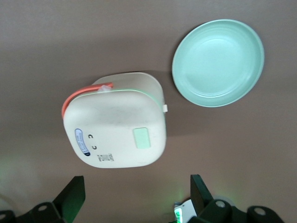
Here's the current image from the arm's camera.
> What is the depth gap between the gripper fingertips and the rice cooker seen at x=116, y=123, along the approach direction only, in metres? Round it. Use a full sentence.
For the fingertips to be even with the rice cooker seen at x=116, y=123, the arm must advance 0.16 metres.
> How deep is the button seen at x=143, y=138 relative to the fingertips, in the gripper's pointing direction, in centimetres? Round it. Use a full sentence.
The fingertips would draw even with the button seen at x=143, y=138 after a forward move of 16 centimetres.
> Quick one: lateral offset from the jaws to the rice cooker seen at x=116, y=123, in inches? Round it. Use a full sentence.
For the fingers to line up with the rice cooker seen at x=116, y=123, the hand should shift 2 inches left.
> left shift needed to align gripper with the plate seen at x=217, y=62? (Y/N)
N
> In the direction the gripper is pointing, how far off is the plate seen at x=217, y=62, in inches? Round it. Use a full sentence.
Only counting the approach direction, the plate seen at x=217, y=62 is forward of the fingertip plane by 11 inches.
